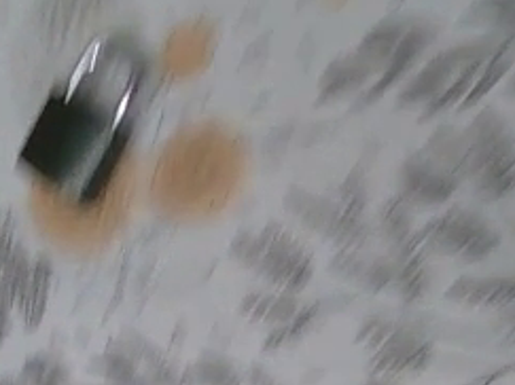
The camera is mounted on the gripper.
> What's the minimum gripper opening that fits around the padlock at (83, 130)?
Best guess: 2.7 centimeters.
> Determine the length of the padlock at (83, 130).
Best guess, 5.2 centimeters.
